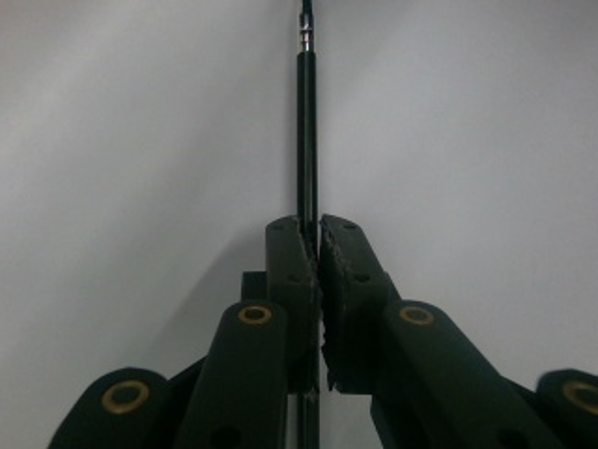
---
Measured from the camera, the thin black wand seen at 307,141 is 4.7 inches away.
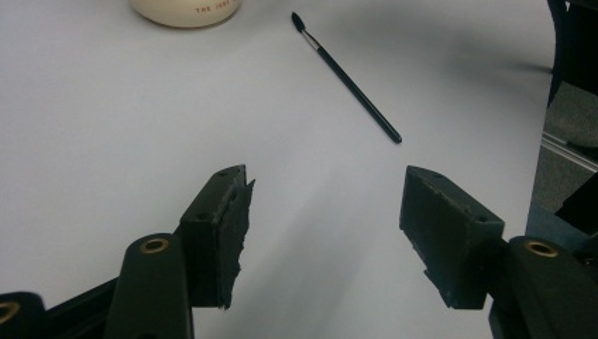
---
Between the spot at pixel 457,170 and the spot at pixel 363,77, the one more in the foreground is the spot at pixel 457,170.
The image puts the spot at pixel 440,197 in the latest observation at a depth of 3.2 inches.
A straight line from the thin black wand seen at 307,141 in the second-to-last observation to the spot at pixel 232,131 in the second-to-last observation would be 0.9 inches long.
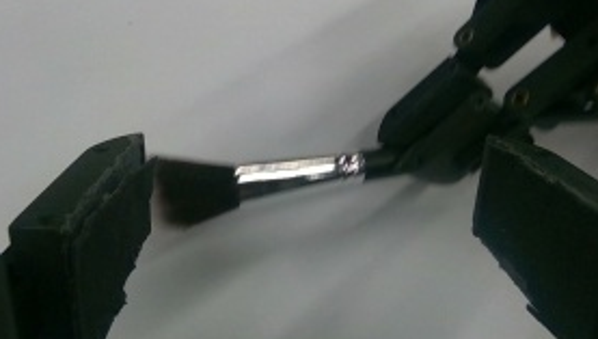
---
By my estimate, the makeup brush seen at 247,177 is 6.3 inches from the camera.
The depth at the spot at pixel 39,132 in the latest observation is 8.0 inches.
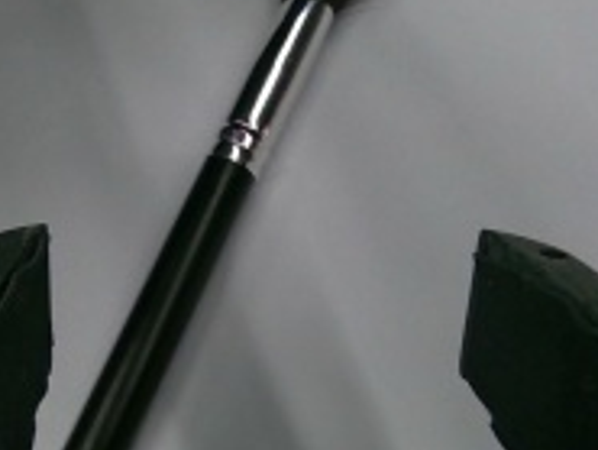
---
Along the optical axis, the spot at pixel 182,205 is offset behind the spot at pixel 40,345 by 2.5 inches.
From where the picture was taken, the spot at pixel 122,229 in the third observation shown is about 3.3 inches away.
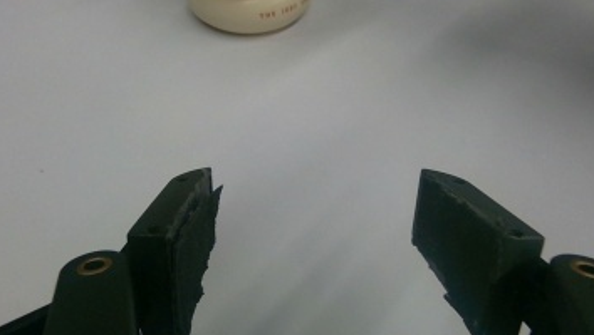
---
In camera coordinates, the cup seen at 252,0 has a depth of 10.3 inches.
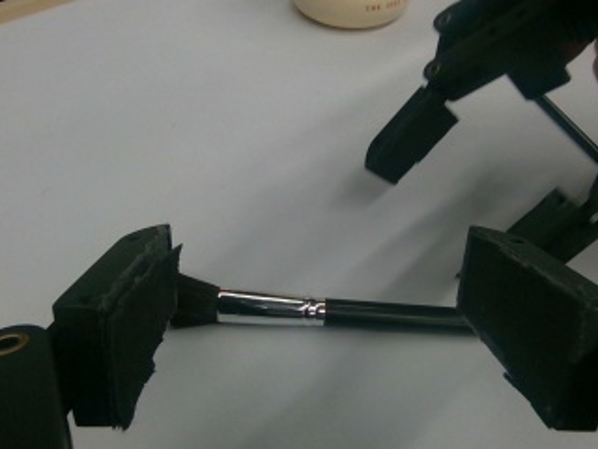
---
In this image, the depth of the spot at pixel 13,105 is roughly 10.3 inches.
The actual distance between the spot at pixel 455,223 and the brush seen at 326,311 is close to 3.6 inches.
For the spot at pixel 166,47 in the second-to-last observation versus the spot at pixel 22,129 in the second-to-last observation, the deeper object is the spot at pixel 166,47 in the second-to-last observation.
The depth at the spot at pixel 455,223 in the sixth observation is 8.7 inches.
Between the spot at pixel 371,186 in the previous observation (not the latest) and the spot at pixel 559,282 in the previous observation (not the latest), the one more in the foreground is the spot at pixel 559,282 in the previous observation (not the latest).
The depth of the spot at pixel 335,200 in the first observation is 4.7 inches.
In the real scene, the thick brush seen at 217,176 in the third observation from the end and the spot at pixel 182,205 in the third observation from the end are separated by 0.4 inches, point to point.
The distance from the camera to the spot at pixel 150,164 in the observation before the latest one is 8.3 inches.
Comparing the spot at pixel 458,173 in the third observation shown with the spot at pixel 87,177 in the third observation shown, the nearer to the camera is the spot at pixel 87,177 in the third observation shown.
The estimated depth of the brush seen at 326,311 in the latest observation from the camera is 7.1 inches.
